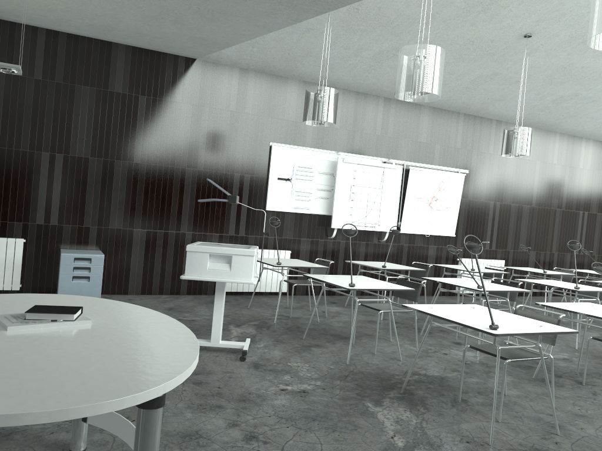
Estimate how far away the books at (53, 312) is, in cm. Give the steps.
Endpoints: (25, 312), (81, 314)
Real span ≈ 22.4 cm
Span in pixels = √((81 - 25)² + (314 - 312)²) = 56 px
Focal length ≈ 520 px
Depth = focal length × real span / span in pixels = 520 × 22.4 / 56 = 208.0 cm
